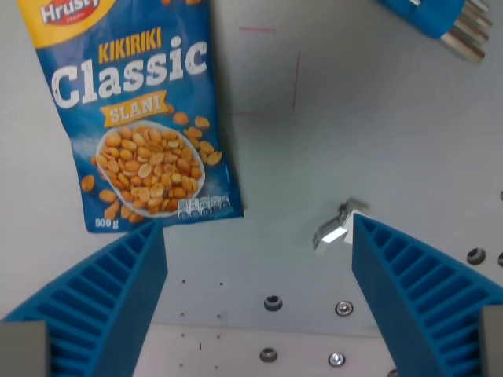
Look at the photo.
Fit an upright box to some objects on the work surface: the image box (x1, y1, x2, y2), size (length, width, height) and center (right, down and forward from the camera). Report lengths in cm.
1. silver metal bracket: [312, 199, 369, 255], [6.0, 2.4, 1.9], [7.9, 3.6, 42.8] cm

